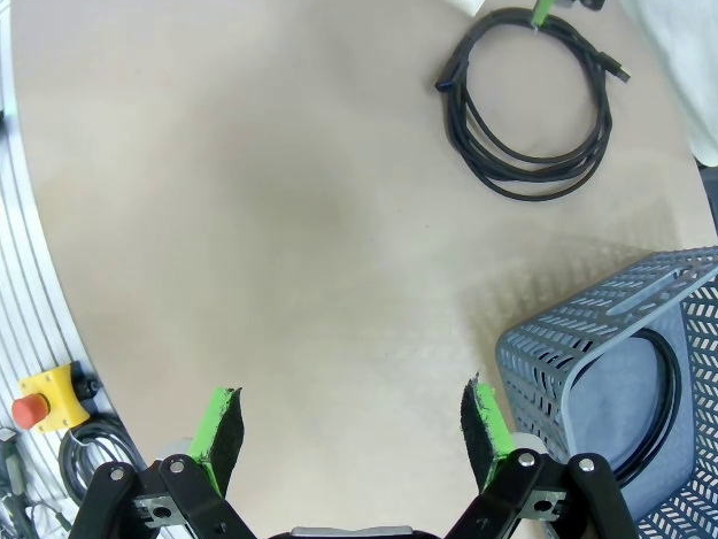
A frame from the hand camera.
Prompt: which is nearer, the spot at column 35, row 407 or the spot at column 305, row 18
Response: the spot at column 305, row 18

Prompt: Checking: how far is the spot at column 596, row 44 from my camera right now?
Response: ~30.6 cm

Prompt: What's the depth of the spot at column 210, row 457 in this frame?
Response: ~9.4 cm

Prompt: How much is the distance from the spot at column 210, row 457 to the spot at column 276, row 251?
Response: ~21.5 cm

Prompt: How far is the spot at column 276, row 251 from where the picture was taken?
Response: ~29.9 cm

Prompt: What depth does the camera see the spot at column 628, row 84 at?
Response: ~30.9 cm

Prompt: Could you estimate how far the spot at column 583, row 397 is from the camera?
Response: ~31.1 cm

